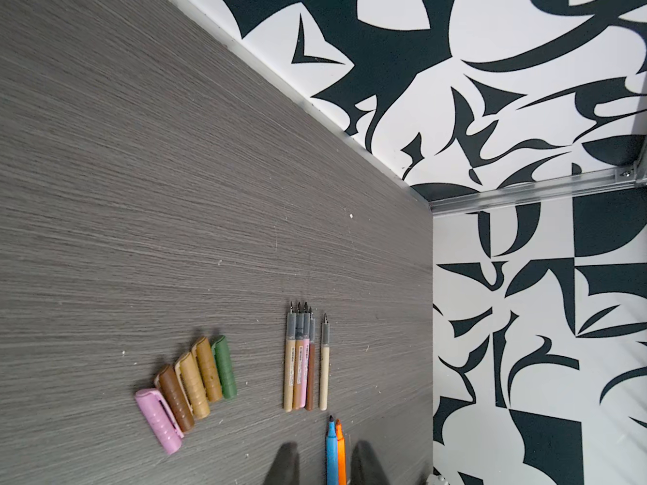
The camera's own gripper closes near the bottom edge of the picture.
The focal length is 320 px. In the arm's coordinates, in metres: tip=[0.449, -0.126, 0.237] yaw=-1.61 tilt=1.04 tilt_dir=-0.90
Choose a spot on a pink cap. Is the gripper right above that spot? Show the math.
Pink cap: at (152, 402)
Going straight down, the gripper lands at: (68, 383)
Gap right in the image ~ 0.053 m
Gap up in the image ~ -0.019 m
Image right, in the arm's axes = (cos(yaw), sin(yaw)) = (cos(-1.61), sin(-1.61)) = (-0.039, -0.999)
Image up, in the arm's axes = (-sin(yaw), cos(yaw)) = (0.999, -0.039)
Move = gap right * image right + gap up * image up = 0.053 * (-0.039, -0.999) + (-0.019) * (0.999, -0.039) = (-0.021, -0.052) m
Target = tip + move = (0.449, -0.126) + (-0.021, -0.052) = (0.428, -0.178) m
Length of the move = sqrt((-0.021)**2 + (-0.052)**2) = 0.056 m
Lined up (within 0.02 m)? 0.056 >= 0.02, so no
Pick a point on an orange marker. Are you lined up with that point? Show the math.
Orange marker: at (342, 452)
Going straight down, the gripper lands at: (68, 383)
Gap right in the image ~ 0.324 m
Gap up in the image ~ -0.131 m
Image right, in the arm's axes = (cos(yaw), sin(yaw)) = (cos(-1.61), sin(-1.61)) = (-0.039, -0.999)
Image up, in the arm's axes = (-sin(yaw), cos(yaw)) = (0.999, -0.039)
Move = gap right * image right + gap up * image up = 0.324 * (-0.039, -0.999) + (-0.131) * (0.999, -0.039) = (-0.144, -0.319) m
Target = tip + move = (0.449, -0.126) + (-0.144, -0.319) = (0.305, -0.445) m
Length of the move = sqrt((-0.144)**2 + (-0.319)**2) = 0.350 m
Lined up (within 0.02 m)? 0.350 >= 0.02, so no
